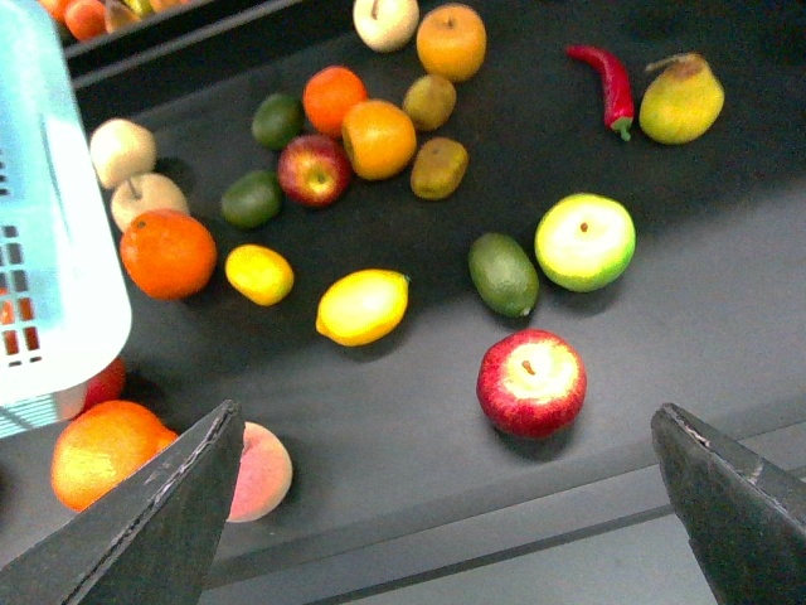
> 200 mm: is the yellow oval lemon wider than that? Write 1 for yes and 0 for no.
0
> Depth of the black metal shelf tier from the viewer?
Approx. 432 mm.
